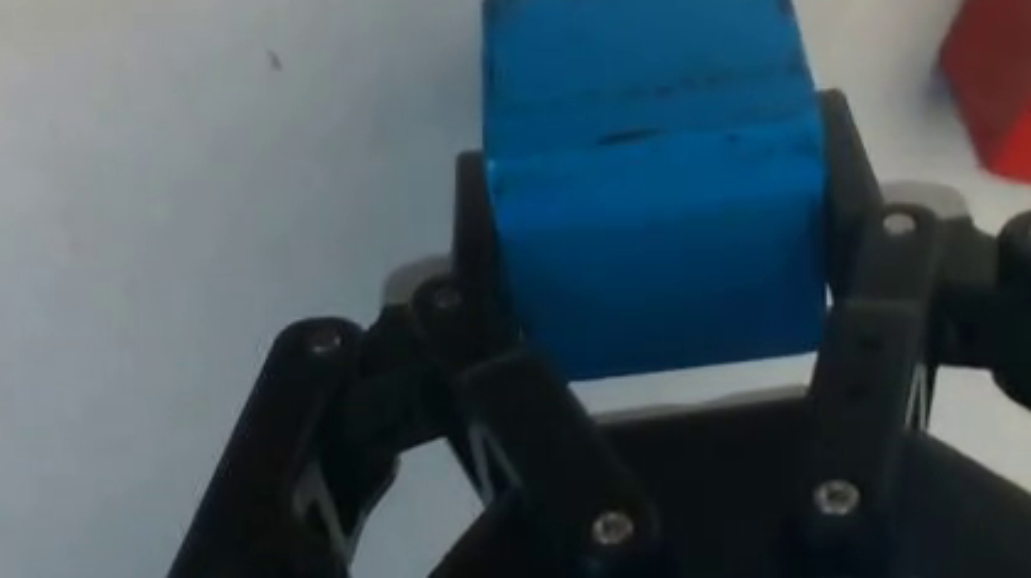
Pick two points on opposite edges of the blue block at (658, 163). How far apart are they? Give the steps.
True size ≈ 4.4 cm
Edge pixels: (487, 185), (822, 143)
Apparent size = sqrt((822 - 487)^2 + (185 - 143)^2) = 338 px
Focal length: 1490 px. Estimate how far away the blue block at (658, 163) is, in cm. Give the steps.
Distance from the camera = focal length * true size / apparent size = 1490 * 4.4 / 338 = 19.4 cm
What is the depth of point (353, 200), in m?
0.37
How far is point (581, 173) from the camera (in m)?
0.20
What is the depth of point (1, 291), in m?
0.40
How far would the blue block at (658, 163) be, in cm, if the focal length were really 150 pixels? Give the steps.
Distance from the camera = focal length * true size / apparent size = 150 * 4.4 / 338 = 2.0 cm
